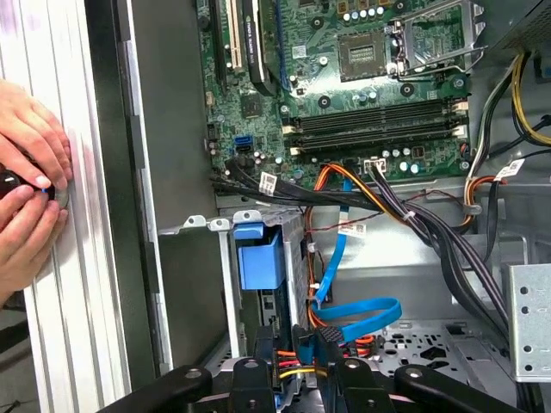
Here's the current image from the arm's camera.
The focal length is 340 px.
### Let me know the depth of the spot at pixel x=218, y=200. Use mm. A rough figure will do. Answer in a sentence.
The distance from the camera to the spot at pixel x=218, y=200 is 365 mm.

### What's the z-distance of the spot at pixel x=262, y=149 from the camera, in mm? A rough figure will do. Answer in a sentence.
The estimated depth of the spot at pixel x=262, y=149 from the camera is 342 mm.

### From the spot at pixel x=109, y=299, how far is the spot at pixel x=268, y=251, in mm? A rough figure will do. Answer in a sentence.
Measured point to point, the spot at pixel x=109, y=299 and the spot at pixel x=268, y=251 are 303 mm apart.

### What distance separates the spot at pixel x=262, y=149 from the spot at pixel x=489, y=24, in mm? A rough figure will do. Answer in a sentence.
The spot at pixel x=262, y=149 and the spot at pixel x=489, y=24 sit about 212 mm from each other.

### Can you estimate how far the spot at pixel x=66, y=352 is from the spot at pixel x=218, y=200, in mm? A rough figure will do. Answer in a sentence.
The real-world distance between the spot at pixel x=218, y=200 and the spot at pixel x=66, y=352 is approximately 294 mm.

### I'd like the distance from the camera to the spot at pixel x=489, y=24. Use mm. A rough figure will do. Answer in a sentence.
The photo places the spot at pixel x=489, y=24 at a depth of 260 mm.

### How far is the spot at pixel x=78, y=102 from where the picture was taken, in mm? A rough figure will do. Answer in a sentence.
From the lens, the spot at pixel x=78, y=102 is about 410 mm away.

